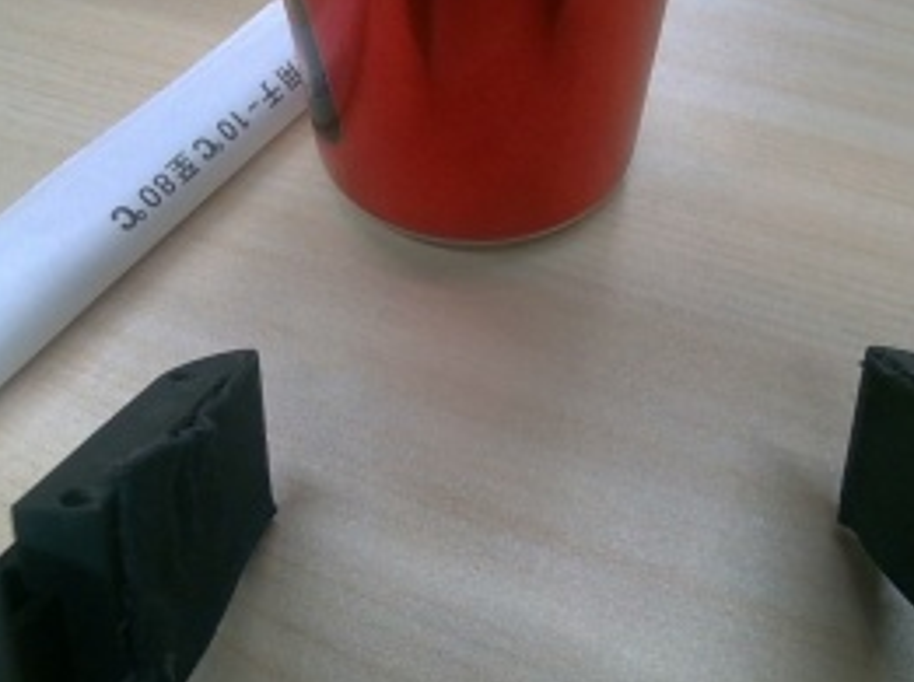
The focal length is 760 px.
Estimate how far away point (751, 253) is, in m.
0.131
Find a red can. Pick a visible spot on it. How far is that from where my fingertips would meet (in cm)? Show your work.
Where the fingertips would meet: at (545, 376), depth ≈ 11.2 cm
Red can: at (478, 15), depth ≈ 9.1 cm
Ahead = object depth − fingertip depth = 9.1 − 11.2 = -2.1 cm
Right of the fingertips ≈ -1.0 cm
Down from the fingertips ≈ -4.5 cm
Straight-line distance = √(ahead² + right² + down²) = √((-2.1)² + (-1.0)² + (-4.5)²) = 5.1 cm
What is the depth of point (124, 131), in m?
0.128
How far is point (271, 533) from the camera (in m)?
0.103
